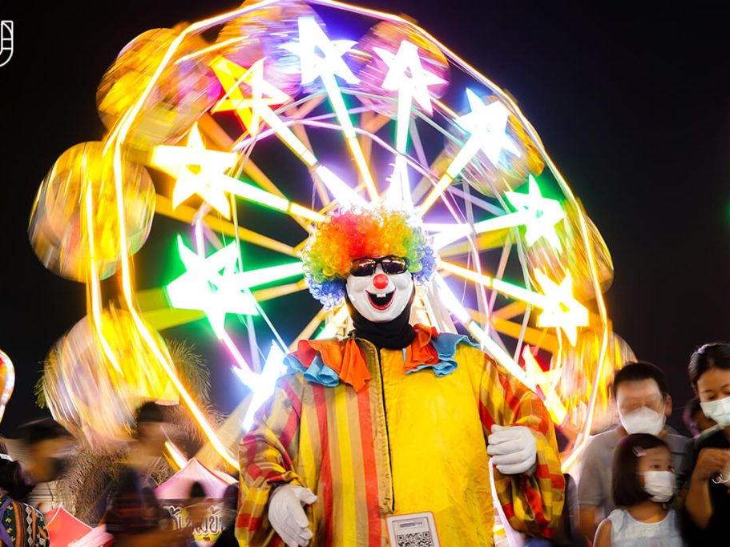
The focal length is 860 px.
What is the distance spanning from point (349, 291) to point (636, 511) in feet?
4.37

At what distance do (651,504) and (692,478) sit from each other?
0.23m

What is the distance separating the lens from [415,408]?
8.96 feet

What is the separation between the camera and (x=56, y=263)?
6741 mm

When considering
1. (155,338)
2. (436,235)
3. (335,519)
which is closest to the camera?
(335,519)

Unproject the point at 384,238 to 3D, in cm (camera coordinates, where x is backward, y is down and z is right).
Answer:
(-310, -13, 7)

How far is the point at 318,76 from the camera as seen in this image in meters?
7.61

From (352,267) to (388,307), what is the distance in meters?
0.22

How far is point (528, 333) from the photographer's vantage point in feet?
29.9

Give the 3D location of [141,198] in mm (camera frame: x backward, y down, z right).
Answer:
(-6718, -587, -1744)

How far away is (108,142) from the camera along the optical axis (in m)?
6.50

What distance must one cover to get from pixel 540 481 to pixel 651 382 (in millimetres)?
1466

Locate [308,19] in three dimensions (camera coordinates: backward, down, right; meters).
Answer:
(-7.16, -2.11, -0.47)

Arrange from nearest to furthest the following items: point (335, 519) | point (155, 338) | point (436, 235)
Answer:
point (335, 519) < point (155, 338) < point (436, 235)

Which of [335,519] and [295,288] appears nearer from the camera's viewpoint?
[335,519]

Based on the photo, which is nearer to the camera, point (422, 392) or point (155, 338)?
point (422, 392)

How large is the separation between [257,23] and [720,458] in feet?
17.7

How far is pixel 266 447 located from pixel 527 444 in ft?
2.59

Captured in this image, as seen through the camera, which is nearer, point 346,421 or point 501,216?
point 346,421

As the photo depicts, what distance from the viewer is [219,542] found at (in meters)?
3.34

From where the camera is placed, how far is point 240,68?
23.8 ft

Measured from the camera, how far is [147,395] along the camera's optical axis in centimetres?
610

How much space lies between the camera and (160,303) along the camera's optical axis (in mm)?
6679
